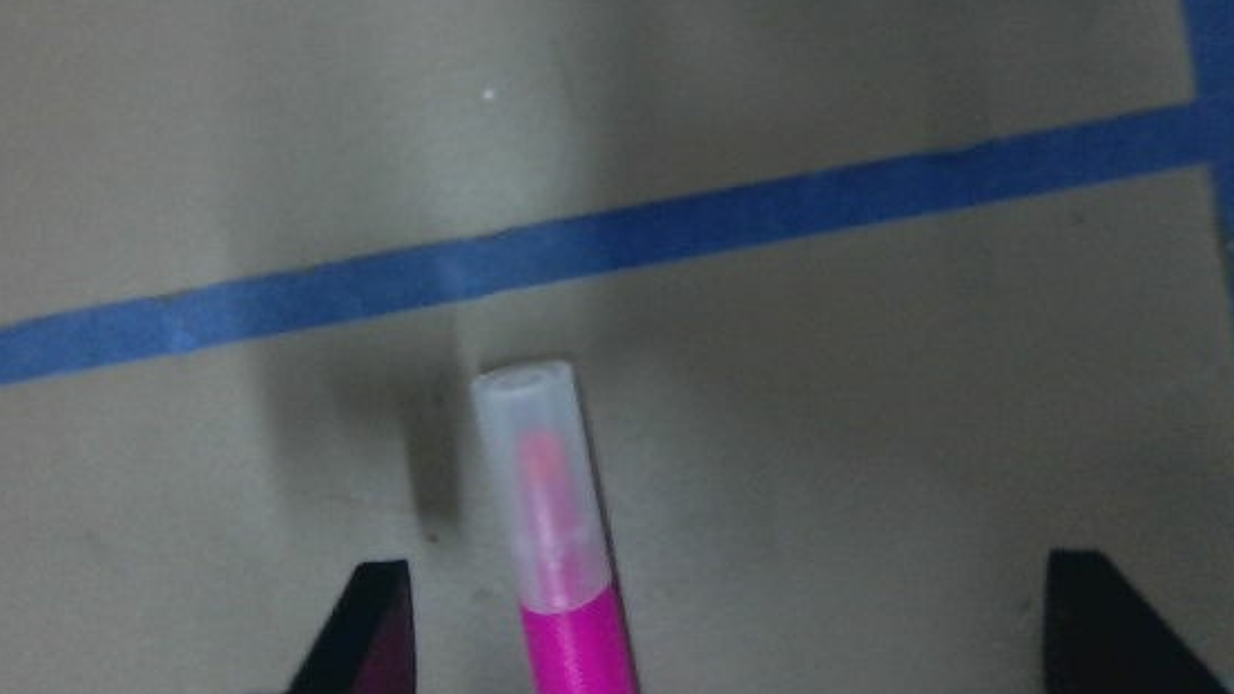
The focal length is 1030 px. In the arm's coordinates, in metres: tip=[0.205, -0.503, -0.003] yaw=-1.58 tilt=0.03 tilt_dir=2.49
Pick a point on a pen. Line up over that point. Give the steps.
Pen: at (565, 561)
Spot straight below the gripper: (718, 551)
Offset right in the image: about -0.025 m
Offset up in the image: about 0.001 m
Image right, in the arm's axes = (cos(yaw), sin(yaw)) = (cos(-1.58), sin(-1.58)) = (-0.009, -1.000)
Image up, in the arm's axes = (-sin(yaw), cos(yaw)) = (1.000, -0.009)
Move = offset right * image right + offset up * image up = -0.025 * (-0.009, -1.000) + 0.001 * (1.000, -0.009) = (0.001, 0.025) m
Goal = tip + move = (0.205, -0.503) + (0.001, 0.025) = (0.206, -0.478) m
Length of the move = sqrt(0.001^2 + 0.025^2) = 0.025 m
Already lined up (within 0.02 m)? 0.025 >= 0.02, so no
